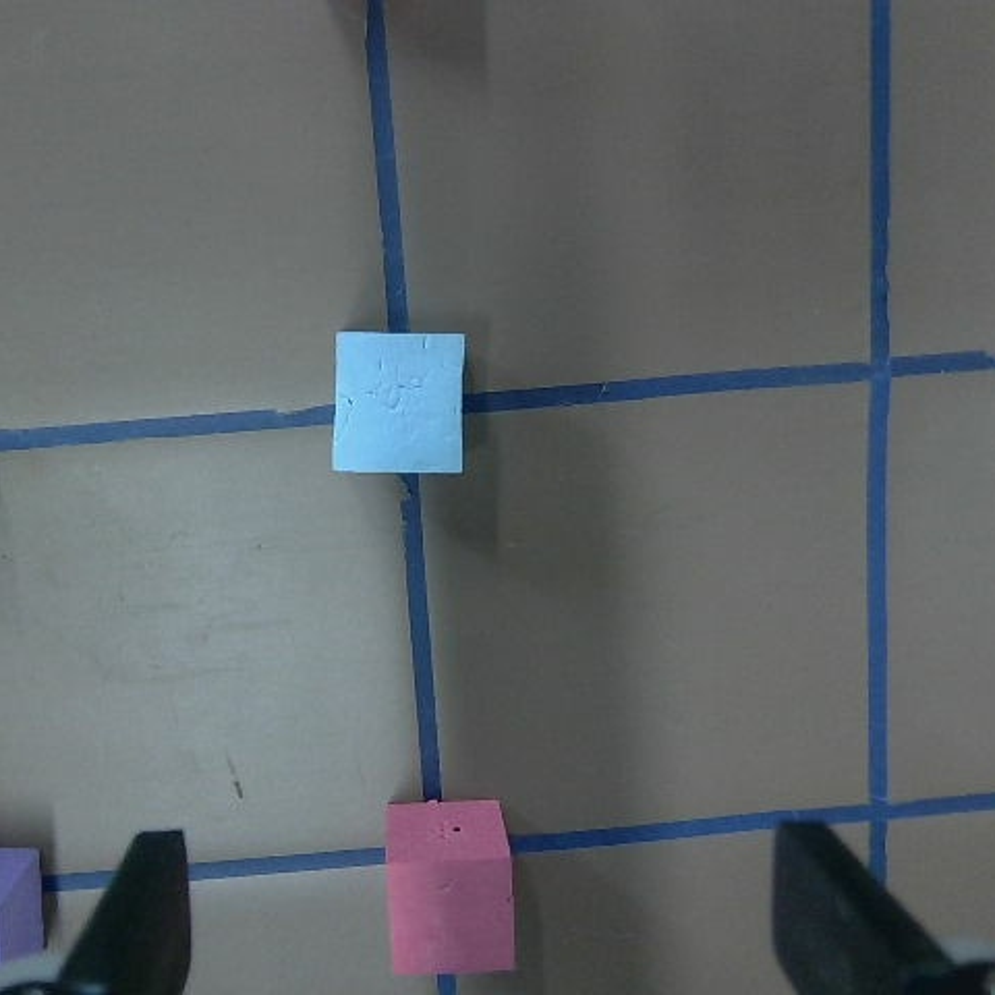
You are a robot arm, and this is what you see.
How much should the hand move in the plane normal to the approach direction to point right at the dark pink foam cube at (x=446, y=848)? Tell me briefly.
Go 0.3 in to the right and 5.8 in down.
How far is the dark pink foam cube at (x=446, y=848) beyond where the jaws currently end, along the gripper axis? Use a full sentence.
The gripper's remaining advance to be level with the dark pink foam cube at (x=446, y=848) is 11.6 in.
